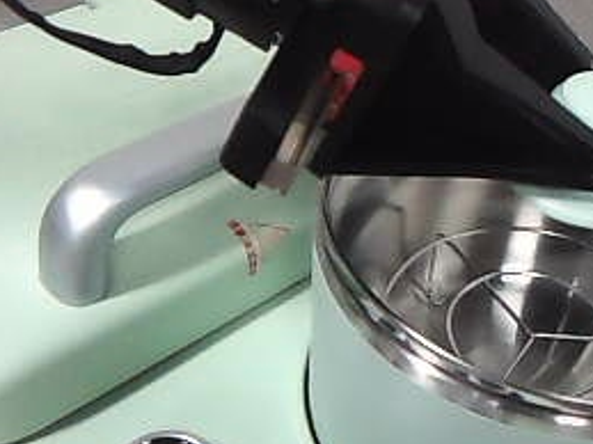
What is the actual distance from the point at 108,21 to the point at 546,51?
0.236 meters

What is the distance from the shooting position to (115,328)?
0.354 metres

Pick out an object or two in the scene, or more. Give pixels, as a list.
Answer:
- wire rack (530, 321)

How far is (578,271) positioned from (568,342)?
0.027 m

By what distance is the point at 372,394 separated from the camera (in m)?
0.298

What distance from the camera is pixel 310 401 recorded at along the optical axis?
0.363 metres

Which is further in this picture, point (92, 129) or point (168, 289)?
point (92, 129)

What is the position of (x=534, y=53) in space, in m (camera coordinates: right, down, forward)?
(0.071, -0.051, 0.309)

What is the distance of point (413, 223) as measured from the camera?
366mm

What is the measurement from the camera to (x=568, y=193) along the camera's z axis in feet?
0.936

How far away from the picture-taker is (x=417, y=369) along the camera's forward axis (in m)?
0.277

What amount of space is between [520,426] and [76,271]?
0.515 feet

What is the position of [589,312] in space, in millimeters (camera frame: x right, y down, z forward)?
(107, 33, 367)

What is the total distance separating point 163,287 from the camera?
364 millimetres

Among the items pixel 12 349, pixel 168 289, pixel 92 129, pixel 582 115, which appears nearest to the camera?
pixel 582 115

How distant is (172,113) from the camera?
432mm

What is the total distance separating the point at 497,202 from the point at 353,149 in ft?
0.377

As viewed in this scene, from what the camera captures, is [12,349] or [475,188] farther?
[475,188]
